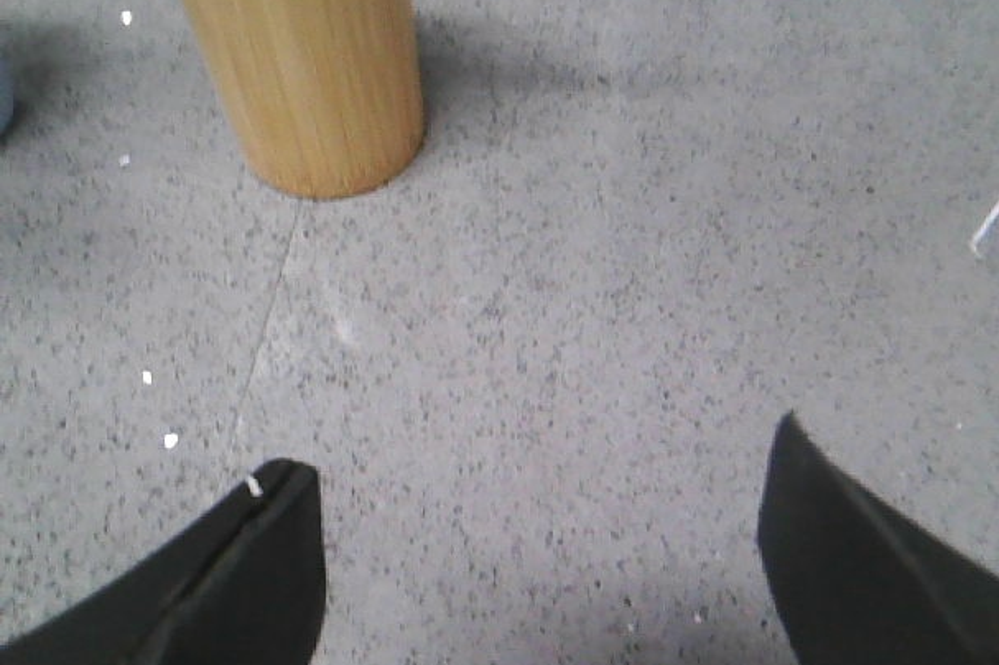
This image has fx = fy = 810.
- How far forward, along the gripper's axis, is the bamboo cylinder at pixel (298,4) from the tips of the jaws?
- 178 millimeters
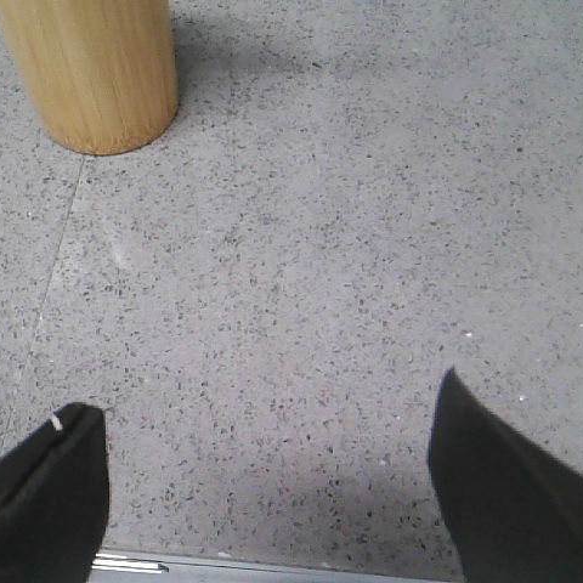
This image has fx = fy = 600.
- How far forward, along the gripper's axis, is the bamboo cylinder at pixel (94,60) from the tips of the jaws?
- 194 millimeters
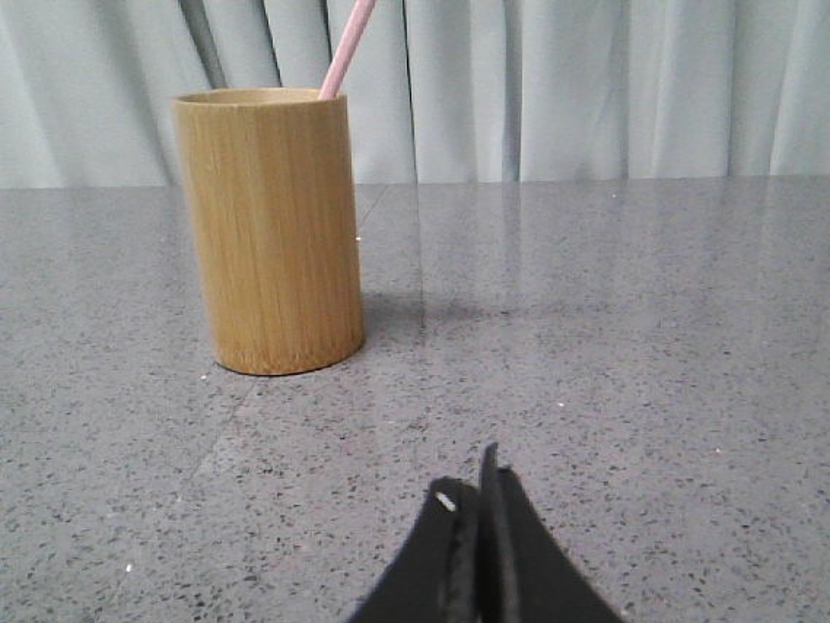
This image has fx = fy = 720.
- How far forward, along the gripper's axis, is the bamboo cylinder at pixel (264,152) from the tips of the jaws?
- 228 millimeters
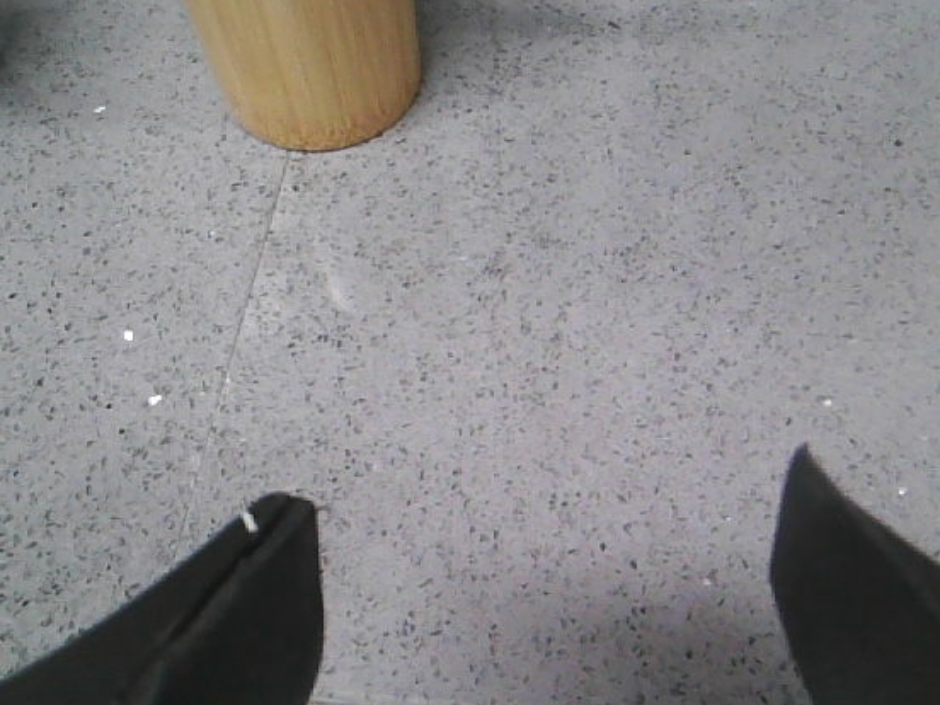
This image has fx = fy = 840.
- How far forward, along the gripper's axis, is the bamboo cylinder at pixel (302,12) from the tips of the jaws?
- 192 millimeters
